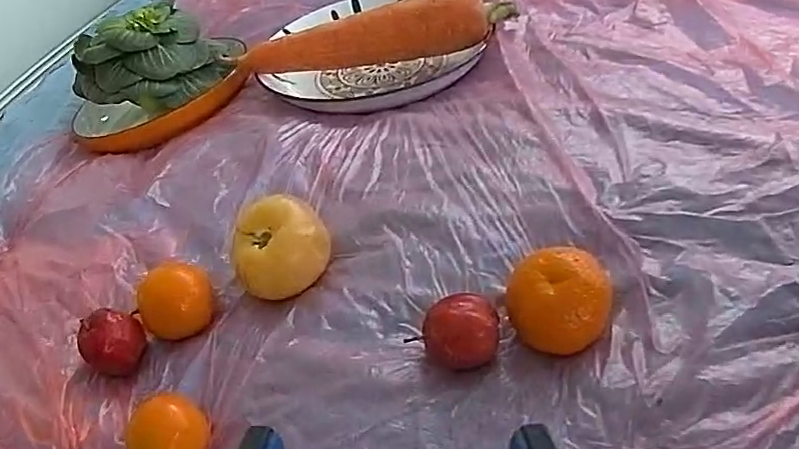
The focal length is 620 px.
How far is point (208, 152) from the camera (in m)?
0.401
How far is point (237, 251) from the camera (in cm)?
30.0
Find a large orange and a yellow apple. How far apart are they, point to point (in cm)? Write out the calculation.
Large orange: pixel (176, 293), depth ≈ 29.5 cm
Yellow apple: pixel (282, 239), depth ≈ 29.3 cm
Gap in the image plane ≈ 6.1 cm
Depth gap = 29.5 - 29.3 = 0.2 cm
Total distance = √(gap in the image plane² + depth gap²) = √(6.1² + 0.2²) = 6.1 cm
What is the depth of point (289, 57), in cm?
43.9
